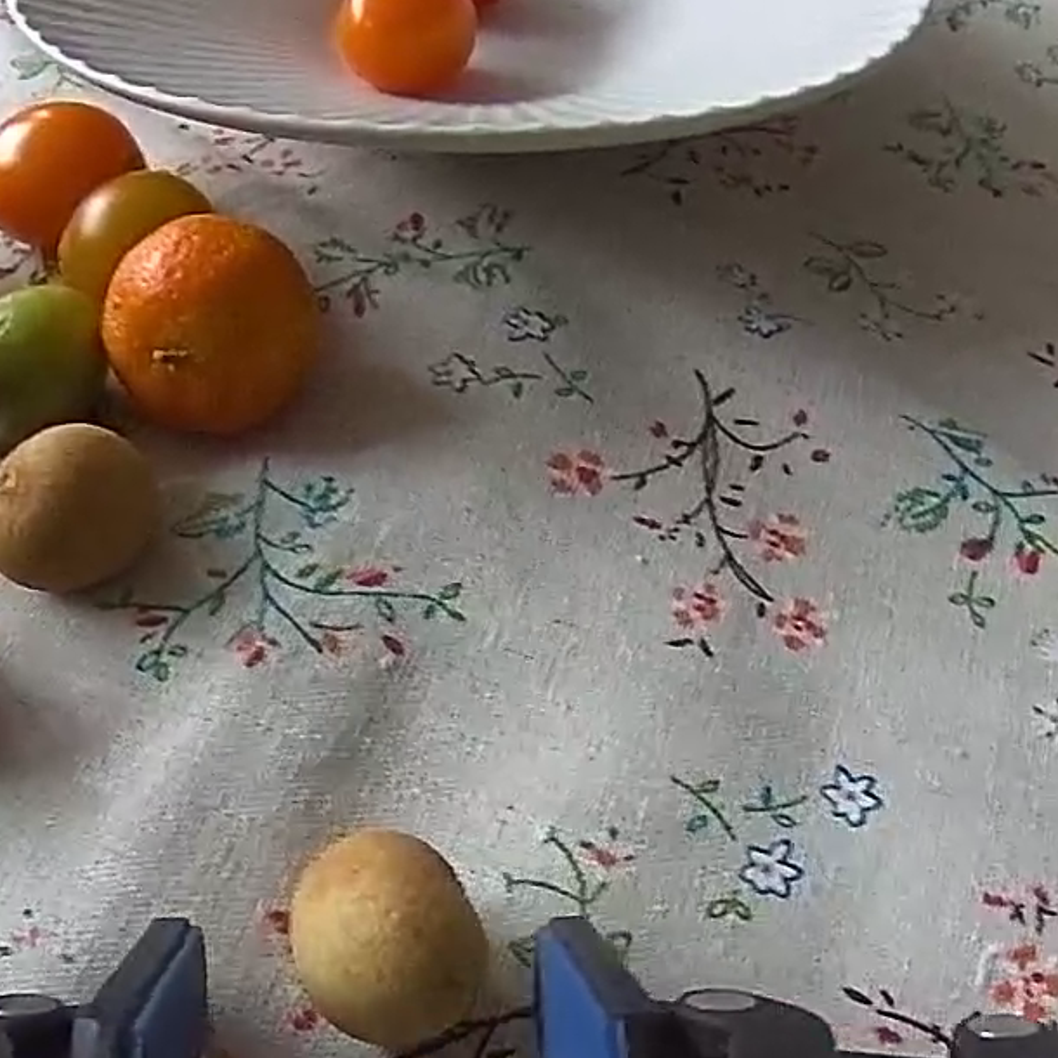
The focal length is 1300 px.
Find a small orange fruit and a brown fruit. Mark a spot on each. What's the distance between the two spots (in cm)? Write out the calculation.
Small orange fruit: at (208, 326), depth ≈ 20.6 cm
Brown fruit: at (65, 514), depth ≈ 19.5 cm
Difference across the image ≈ 3.8 cm
Depth difference = 20.6 − 19.5 = 1.1 cm
Distance = √(difference across the image² + depth difference²) = √(3.8² + 1.1²) = 4.0 cm
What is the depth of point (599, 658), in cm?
19.7
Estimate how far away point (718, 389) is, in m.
0.229
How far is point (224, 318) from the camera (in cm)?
20.6
